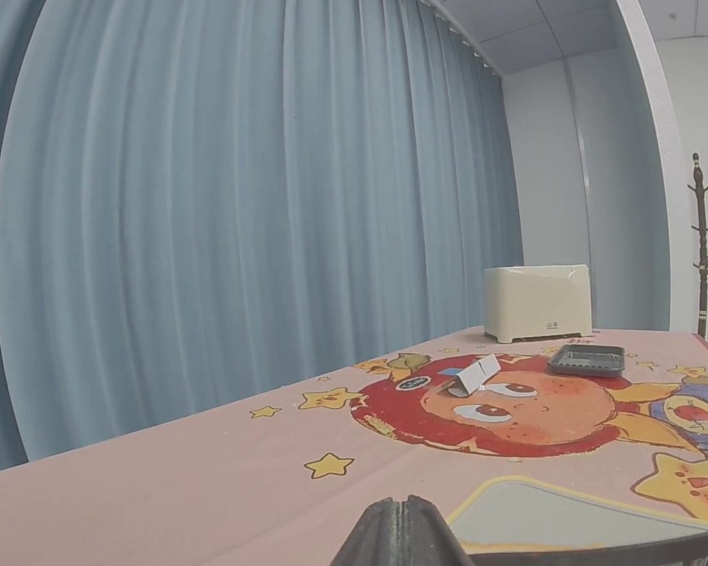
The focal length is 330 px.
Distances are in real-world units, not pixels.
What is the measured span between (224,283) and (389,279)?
727mm

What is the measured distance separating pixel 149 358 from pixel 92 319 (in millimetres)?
189

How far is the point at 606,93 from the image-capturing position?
2.095 m

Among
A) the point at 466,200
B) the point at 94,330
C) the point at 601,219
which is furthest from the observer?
the point at 601,219

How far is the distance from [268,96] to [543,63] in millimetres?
2763

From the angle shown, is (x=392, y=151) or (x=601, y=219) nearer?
(x=392, y=151)

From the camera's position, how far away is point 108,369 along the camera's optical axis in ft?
2.179

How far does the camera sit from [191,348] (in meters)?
0.840

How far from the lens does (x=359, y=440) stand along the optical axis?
26.6 cm

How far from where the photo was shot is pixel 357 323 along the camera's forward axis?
4.260ft

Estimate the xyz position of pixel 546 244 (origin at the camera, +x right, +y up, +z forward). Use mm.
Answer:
(1649, 382, 2579)

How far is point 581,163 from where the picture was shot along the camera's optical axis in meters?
2.321

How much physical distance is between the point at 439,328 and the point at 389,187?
75.9 centimetres

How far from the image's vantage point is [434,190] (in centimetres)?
175.3

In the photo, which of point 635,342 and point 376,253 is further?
point 376,253

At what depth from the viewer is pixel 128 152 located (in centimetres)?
78.4

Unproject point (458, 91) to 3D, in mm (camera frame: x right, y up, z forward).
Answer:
(693, 1371, 2109)

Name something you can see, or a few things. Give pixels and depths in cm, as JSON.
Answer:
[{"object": "dark tray", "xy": [587, 360], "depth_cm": 38.2}]
